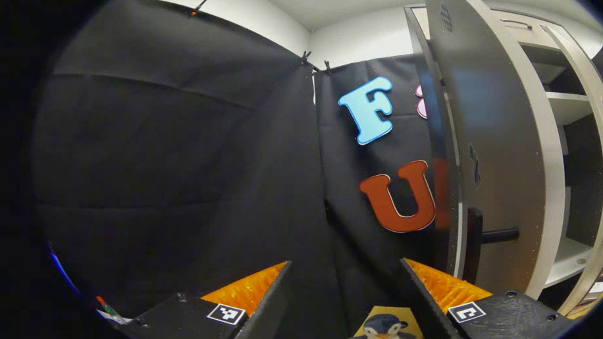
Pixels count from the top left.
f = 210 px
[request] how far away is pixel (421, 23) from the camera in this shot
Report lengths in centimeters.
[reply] I'd say 29.6 cm.
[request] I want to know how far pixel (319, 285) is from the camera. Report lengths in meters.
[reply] 0.822 m or so.
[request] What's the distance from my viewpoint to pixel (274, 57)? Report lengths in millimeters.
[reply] The depth is 764 mm.
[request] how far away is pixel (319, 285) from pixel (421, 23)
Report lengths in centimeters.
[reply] Around 110.0 cm, point to point.
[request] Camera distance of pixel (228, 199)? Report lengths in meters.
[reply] That's 0.612 m.
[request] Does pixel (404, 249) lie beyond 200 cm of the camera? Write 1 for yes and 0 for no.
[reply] 0
